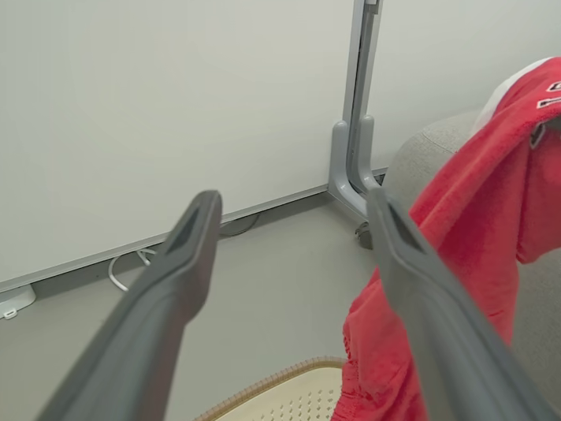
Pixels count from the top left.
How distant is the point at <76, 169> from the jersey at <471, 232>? 0.646 m
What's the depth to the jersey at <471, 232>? 0.166 m
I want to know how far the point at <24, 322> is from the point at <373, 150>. 0.820 m
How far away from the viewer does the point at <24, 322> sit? 0.724 m
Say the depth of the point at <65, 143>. 0.621 m
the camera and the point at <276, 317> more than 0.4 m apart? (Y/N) Y
